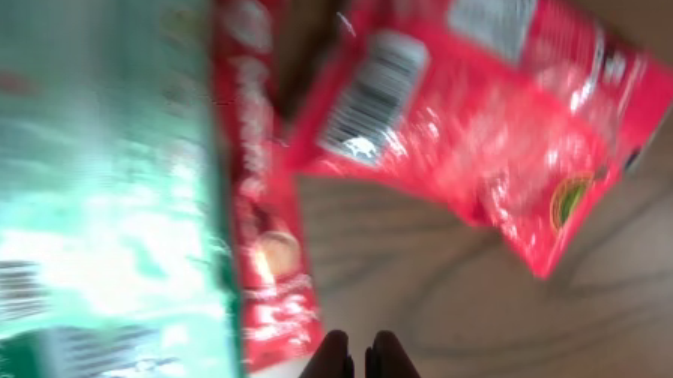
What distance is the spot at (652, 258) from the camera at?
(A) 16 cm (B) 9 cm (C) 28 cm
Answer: C
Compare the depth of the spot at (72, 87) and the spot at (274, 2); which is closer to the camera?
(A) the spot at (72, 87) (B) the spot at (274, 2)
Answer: A
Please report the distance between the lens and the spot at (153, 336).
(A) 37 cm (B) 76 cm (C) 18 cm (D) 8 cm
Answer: C
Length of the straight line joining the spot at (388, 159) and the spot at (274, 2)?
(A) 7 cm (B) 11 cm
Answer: A
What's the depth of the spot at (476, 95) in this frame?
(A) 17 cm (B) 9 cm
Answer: A
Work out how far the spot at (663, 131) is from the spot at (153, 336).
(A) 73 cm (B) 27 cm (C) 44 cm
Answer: B
